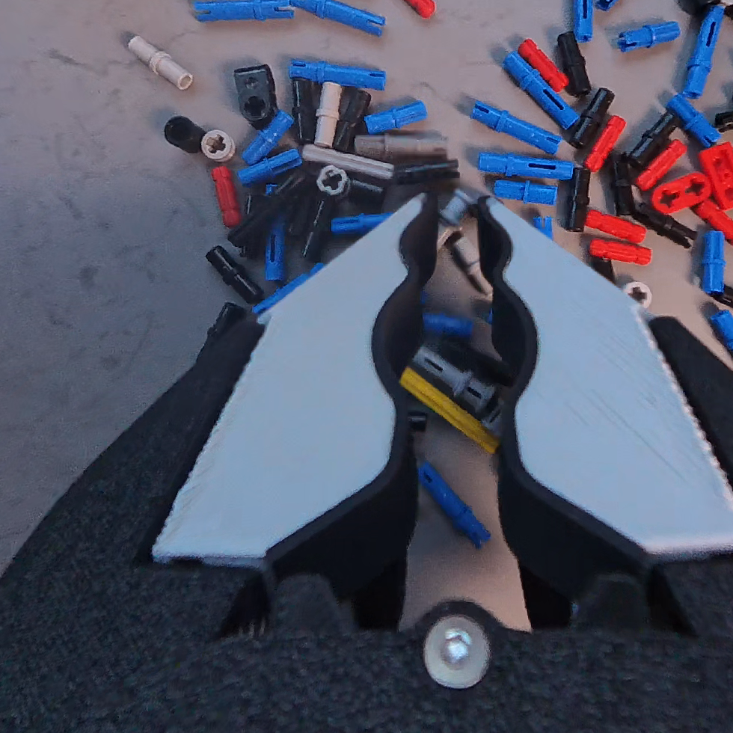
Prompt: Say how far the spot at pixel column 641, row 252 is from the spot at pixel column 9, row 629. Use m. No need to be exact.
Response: roughly 0.13 m

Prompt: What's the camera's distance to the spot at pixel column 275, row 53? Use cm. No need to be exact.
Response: roughly 15 cm

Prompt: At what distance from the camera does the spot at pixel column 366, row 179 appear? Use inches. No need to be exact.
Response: roughly 6 in

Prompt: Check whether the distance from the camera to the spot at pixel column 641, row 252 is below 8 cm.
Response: no

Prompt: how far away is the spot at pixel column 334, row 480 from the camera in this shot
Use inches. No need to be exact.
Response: roughly 3 in

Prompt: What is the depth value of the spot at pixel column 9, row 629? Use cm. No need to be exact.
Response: roughly 7 cm

